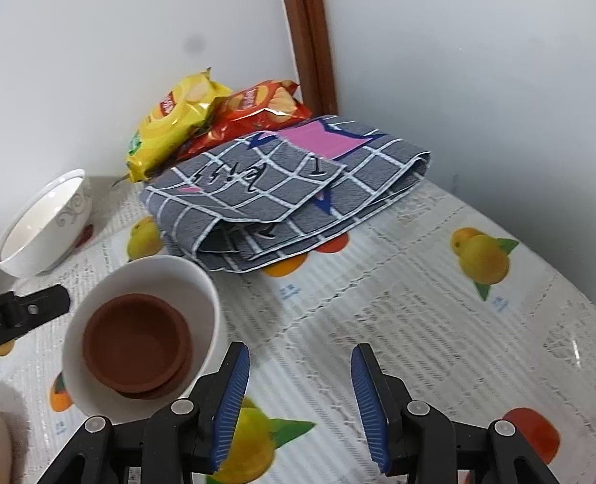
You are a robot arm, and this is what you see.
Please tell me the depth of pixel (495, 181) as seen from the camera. 344 millimeters.
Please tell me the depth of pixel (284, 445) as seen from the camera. 148 millimeters.
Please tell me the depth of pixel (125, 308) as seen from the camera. 175 millimeters.
